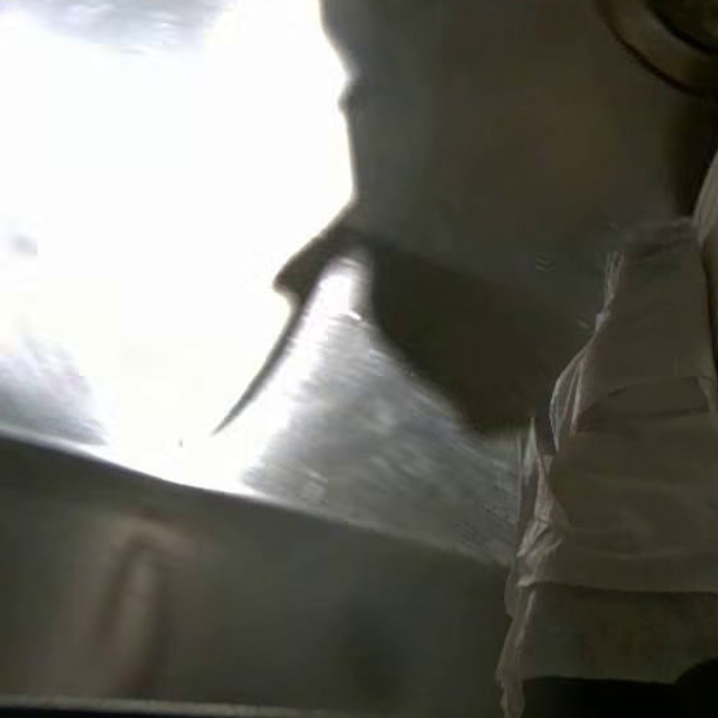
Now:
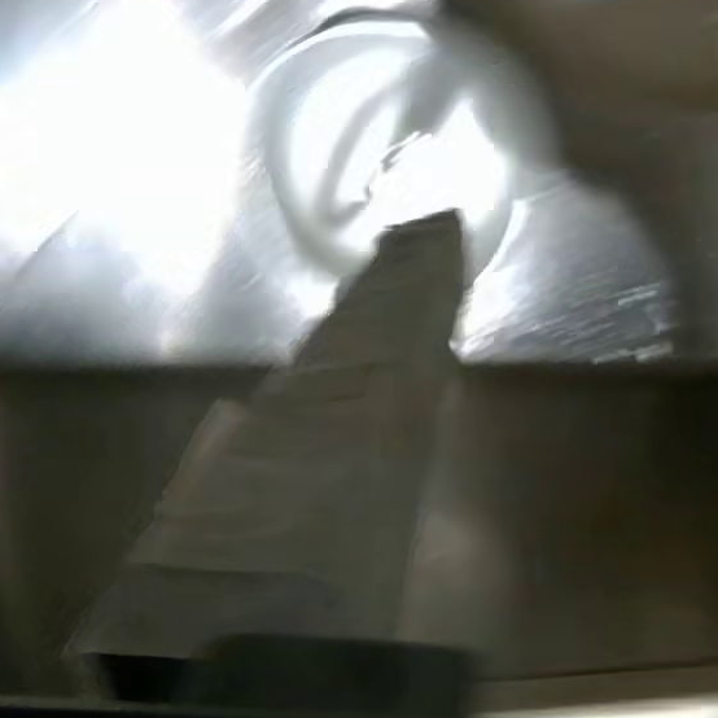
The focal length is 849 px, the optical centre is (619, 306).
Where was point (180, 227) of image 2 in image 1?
[176, 302]
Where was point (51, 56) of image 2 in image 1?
[100, 44]
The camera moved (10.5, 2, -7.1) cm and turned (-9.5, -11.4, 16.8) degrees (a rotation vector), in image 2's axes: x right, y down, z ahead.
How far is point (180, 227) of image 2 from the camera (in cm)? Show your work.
In image 1: (176, 302)
Lens distortion: small
Corrected for the turn = (176, 302) rotated by (9.5, 11.4, -16.8) degrees = (367, 263)
Parallax in x = 367 - 180 = 187 px
Pixels from centre = 367 - 619 = -252 px
Depth = (focal length × move right - pixels from centre × move ahead) / parallax = (849 × 10.5 - (-252) × (-7.1)) / 187 = (8914.5 - 1789.2) / 187 = 7125.3 / 187 = 38.1 cm
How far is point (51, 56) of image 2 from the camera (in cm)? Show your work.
In image 1: (100, 44)
Lens distortion: small
Corrected for the turn = (100, 44) rotated by (9.5, 11.4, -16.8) degrees = (221, 52)
Parallax in x = 221 - 51 = 170 px
Pixels from centre = 221 - 619 = -398 px
Depth = (focal length × move right - pixels from centre × move ahead) / parallax = (849 × 10.5 - (-398) × (-7.1)) / 170 = (8914.5 - 2825.8) / 170 = 6088.7 / 170 = 35.8 cm
